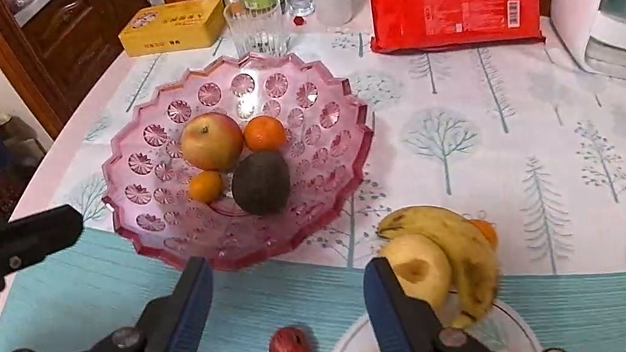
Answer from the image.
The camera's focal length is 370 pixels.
To turn away from the pink bowl @ x=141, y=231, should the wrist camera pan left or right? -> right
Suppose the apple gets flicked horizontally so it crosses the whole picture before leaving. Does it go right or left? -> right
Should the operator aim the camera further right or left to push the apple out of the frame sooner? -> right
Cropping in from just one edge, from which edge, bottom or top, would the apple survive longer than the small red fruit @ x=290, y=346? -> bottom
On a crowded shelf, which would be harder to squeeze into a gap, the apple or the small red fruit @ x=290, y=346? -> the apple
